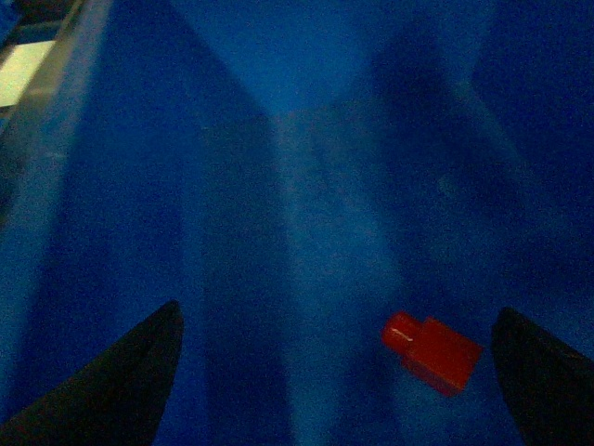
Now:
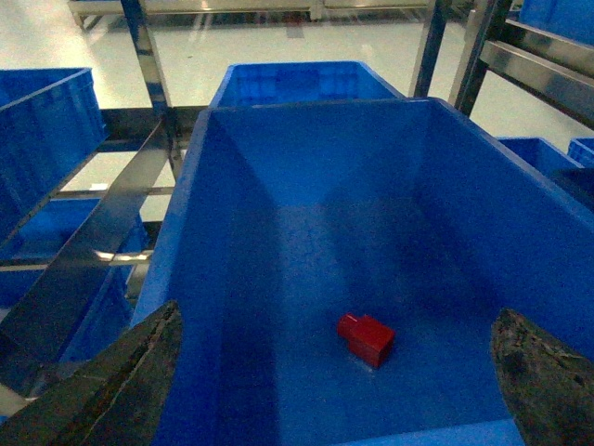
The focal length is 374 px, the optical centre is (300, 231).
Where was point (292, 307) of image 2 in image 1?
[307, 292]
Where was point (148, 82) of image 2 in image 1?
out of view
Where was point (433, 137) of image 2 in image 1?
out of view
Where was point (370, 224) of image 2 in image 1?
[411, 133]
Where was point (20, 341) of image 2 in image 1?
out of view
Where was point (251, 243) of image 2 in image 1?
[233, 184]
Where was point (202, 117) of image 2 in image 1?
out of view
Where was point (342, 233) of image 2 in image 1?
[369, 154]
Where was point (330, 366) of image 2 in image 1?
[377, 398]
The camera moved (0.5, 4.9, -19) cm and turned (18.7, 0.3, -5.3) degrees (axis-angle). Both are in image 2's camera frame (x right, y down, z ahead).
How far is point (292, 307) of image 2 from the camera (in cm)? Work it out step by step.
In image 1: (307, 292)
Lens distortion: small
Corrected for the turn = (307, 292) rotated by (-18.7, -0.3, 5.3) degrees = (293, 430)
Disparity in y = 430 − 307 = 123 px
Pixels from centre = 430 − 231 = 199 px
Depth = (focal length × move down − pixels from centre × move ahead) / disparity = (374 × 4.9 − 199 × (-19)) / 123 = (1832.6 − (-3781)) / 123 = 5613.6 / 123 = 45.6 cm
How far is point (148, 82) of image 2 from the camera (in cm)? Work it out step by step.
In image 1: out of view, so can't triangulate
Depth by eye ≈ 86.2 cm
